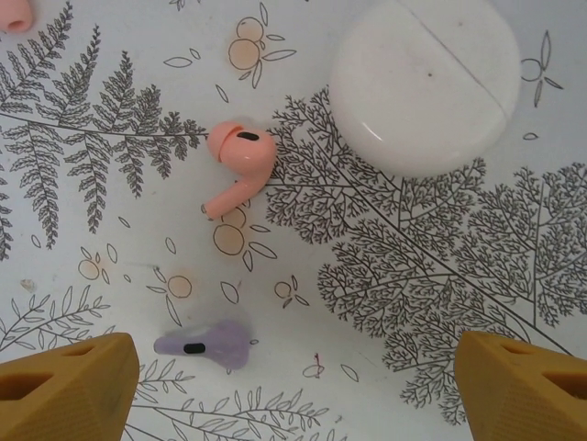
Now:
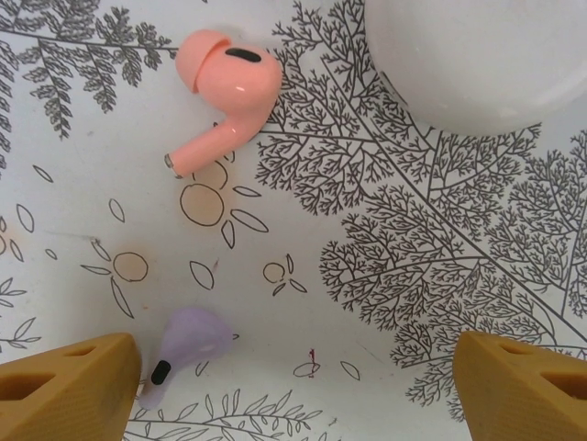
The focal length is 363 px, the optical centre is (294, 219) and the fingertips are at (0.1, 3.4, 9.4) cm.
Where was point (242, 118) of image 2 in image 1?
[252, 177]
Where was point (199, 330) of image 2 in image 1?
[228, 336]
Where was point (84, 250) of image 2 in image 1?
[149, 275]
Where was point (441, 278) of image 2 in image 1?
[418, 293]
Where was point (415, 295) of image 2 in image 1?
[398, 307]
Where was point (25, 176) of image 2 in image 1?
[113, 224]
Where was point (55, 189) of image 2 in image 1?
[131, 232]
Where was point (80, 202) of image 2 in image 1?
[146, 241]
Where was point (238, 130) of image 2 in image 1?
[249, 185]
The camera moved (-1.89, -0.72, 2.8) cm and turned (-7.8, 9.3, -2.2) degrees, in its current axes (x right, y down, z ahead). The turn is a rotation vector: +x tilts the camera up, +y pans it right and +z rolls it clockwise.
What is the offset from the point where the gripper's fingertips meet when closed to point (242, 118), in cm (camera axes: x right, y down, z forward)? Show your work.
Match in image 1: (252, 177)
Lens distortion: small
With the camera's turn undone = (252, 177) rotated by (7.8, -9.3, 2.2) degrees = (191, 121)
Parallax in x = 191 - 242 = -51 px
Pixels from centre = 191 - 294 = -103 px
Depth = (focal length * move right - pixels from centre * move ahead) / parallax = (363 * (-1.89) - (-103) * 2.8) / (-51) = (-686.07 - (-288.4)) / (-51) = -397.67 / (-51) = 7.8 cm
Right of the camera = (x - centre x) * depth / focal length = (242 - 294) * 7.8 / 363 = -1.1 cm
Down from the camera = (y - centre y) * depth / focal length = (118 - 219) * 7.8 / 363 = -2.2 cm
Offset = (right, down, depth) - fingertips = (-1.1, -2.2, 7.8) - (0.1, 3.4, 9.4) = (-1.2, -5.6, -1.6) cm
Between the fingers? no
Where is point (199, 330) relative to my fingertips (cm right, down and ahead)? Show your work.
Match in image 1: (228, 336)
Lens distortion: small
With the camera's turn undone = (228, 336) rotated by (7.8, -9.3, 2.2) degrees = (164, 283)
Parallax in y = 283 - 330 = -47 px
Pixels from centre = 283 - 219 = 64 px
Depth = (focal length * move down - pixels from centre * move ahead) / parallax = (363 * (-0.72) - 64 * 2.8) / (-47) = (-261.36 - 179.2) / (-47) = -440.56 / (-47) = 9.4 cm
Right of the camera = (x - centre x) * depth / focal length = (199 - 294) * 9.4 / 363 = -2.5 cm
Down from the camera = (y - centre y) * depth / focal length = (330 - 219) * 9.4 / 363 = 2.9 cm
Offset = (right, down, depth) - fingertips = (-2.5, 2.9, 9.4) - (0.1, 3.4, 9.4) = (-2.6, -0.5, 0.0) cm
Between the fingers? maybe
